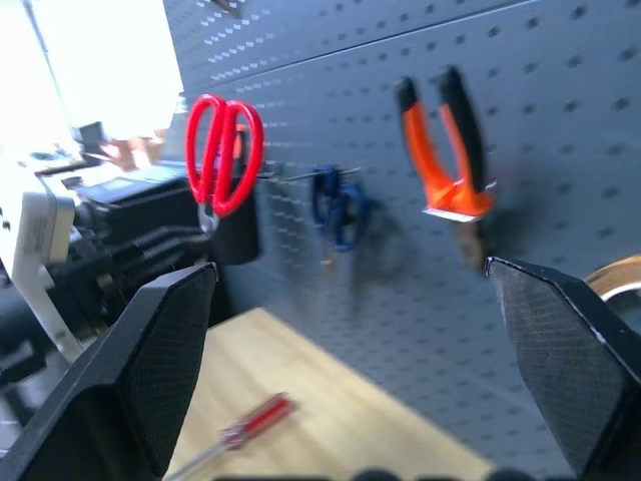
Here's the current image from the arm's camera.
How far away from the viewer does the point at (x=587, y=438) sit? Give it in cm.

Close to 6.9 cm.

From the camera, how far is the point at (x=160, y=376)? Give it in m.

Roughly 0.073 m.

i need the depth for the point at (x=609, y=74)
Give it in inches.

Maybe 8.0 in.

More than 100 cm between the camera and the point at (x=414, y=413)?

nope

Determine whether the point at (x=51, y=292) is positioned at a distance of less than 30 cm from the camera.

yep

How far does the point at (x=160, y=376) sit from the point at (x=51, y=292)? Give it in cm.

Somewhere around 16.9 cm.

